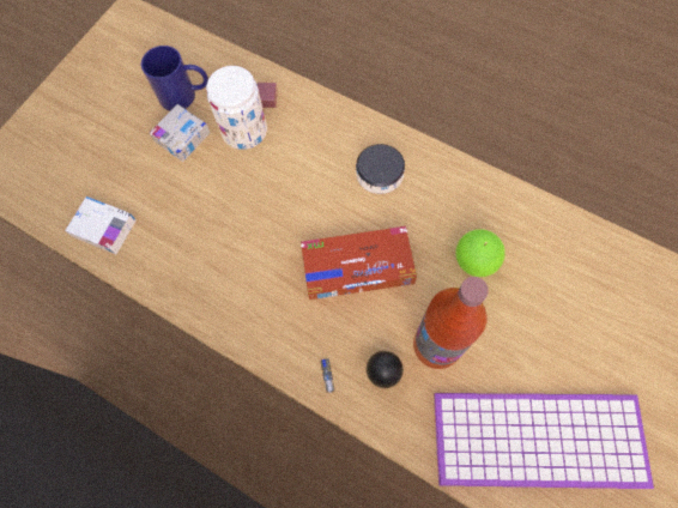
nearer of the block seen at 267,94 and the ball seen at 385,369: The ball.
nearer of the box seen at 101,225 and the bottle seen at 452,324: The bottle.
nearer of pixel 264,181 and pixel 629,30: Pixel 264,181.
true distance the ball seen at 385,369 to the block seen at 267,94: 55cm.
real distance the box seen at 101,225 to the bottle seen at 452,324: 62cm.
